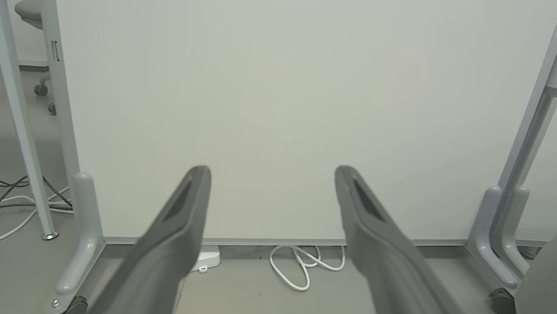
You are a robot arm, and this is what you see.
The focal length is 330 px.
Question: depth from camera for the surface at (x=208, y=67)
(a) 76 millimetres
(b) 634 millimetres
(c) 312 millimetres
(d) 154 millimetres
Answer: b

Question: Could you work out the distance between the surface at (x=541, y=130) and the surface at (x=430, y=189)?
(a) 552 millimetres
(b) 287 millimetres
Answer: b

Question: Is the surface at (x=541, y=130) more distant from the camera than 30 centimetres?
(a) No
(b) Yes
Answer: b

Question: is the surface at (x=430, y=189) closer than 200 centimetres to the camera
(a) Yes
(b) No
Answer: a

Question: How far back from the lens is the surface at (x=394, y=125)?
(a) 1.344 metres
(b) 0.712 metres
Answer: b

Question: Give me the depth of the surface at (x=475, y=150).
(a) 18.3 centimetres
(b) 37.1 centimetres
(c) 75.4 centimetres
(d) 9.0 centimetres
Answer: c

